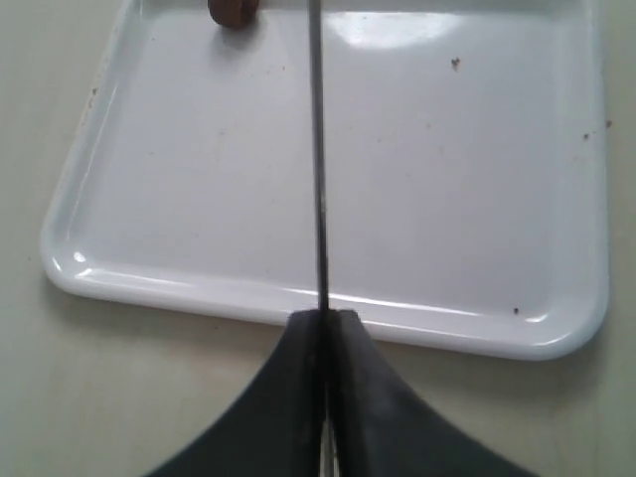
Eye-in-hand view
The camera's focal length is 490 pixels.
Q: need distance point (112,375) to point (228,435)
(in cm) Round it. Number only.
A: 18
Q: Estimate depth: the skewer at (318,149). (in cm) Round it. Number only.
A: 24
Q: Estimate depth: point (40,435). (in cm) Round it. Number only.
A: 22
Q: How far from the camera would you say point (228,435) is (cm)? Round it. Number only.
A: 7
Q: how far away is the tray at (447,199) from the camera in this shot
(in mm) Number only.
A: 225
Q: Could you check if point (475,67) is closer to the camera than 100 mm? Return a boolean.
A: false
